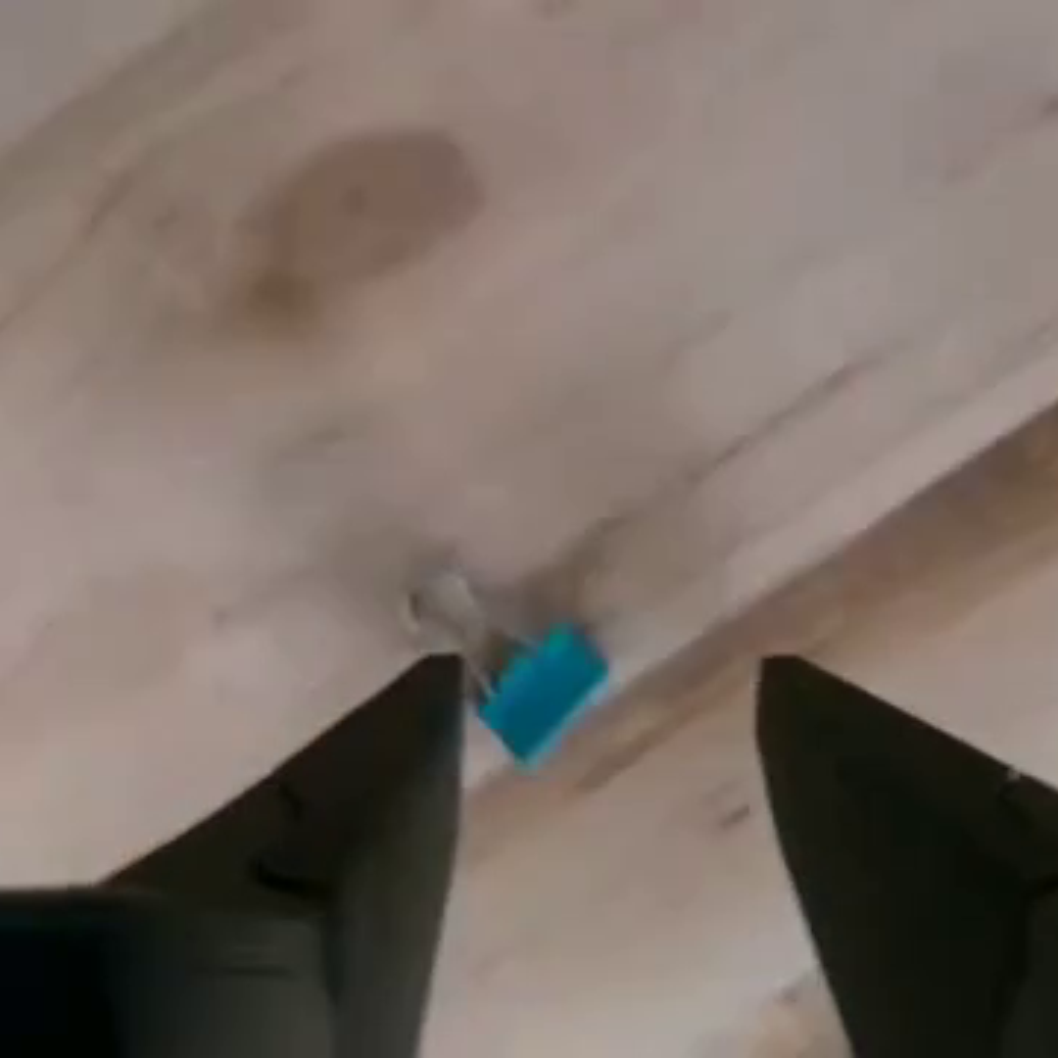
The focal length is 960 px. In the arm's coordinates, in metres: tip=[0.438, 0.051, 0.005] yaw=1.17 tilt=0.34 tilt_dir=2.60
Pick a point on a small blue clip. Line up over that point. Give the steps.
Small blue clip: at (539, 692)
Going straight down, the gripper lands at: (617, 684)
Offset right in the image ≈ -0.010 m
Offset up in the image ≈ 0.000 m
Image right, in the arm's axes = (cos(yaw), sin(yaw)) = (cos(1.17), sin(1.17)) = (0.390, 0.921)
Image up, in the arm's axes = (-sin(yaw), cos(yaw)) = (-0.921, 0.390)
Move = offset right · image right + offset up · image up = -0.010 · (0.390, 0.921) + 0.000 · (-0.921, 0.390) = (-0.004, -0.009) m
New position = tip + move = (0.438, 0.051) + (-0.004, -0.009) = (0.434, 0.042) m
Distance to move = √((-0.004)² + (-0.009)²) = 0.010 m
Lined up to begin with (within 0.02 m)? 0.010 < 0.02, so yes
